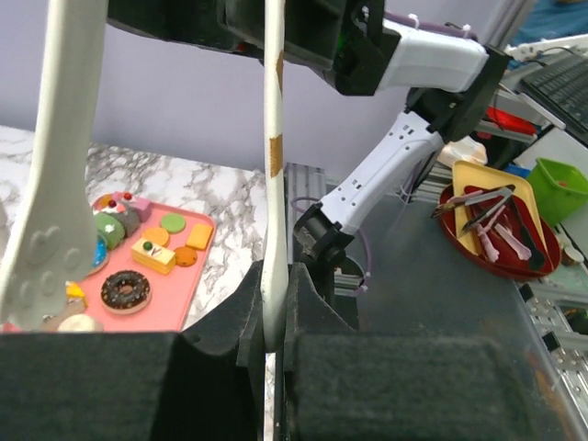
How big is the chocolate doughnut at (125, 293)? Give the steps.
Real size ≈ 6.6 cm
Edge pixels: (126, 270), (126, 313)
Apparent size = 313 - 270 = 43 px
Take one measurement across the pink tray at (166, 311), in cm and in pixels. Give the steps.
Real size ≈ 15.1 cm
Edge pixels: (109, 256), (196, 288)
Apparent size = √((196 - 109)² + (288 - 256)²) = 93 px
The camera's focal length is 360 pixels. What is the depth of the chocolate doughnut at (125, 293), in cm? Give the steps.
Depth = focal length × real size / apparent size = 360 × 6.6 / 43 = 55.3 cm
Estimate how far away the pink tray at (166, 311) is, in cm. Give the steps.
Depth = focal length × real size / apparent size = 360 × 15.1 / 93 = 58.5 cm
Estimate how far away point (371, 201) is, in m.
0.52
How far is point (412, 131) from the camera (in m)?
0.49
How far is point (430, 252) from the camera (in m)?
0.78
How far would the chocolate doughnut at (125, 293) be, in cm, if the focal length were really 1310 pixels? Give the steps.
Depth = focal length × real size / apparent size = 1310 × 6.6 / 43 = 201.1 cm
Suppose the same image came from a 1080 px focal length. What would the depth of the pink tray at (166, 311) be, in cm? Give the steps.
Depth = focal length × real size / apparent size = 1080 × 15.1 / 93 = 175.4 cm
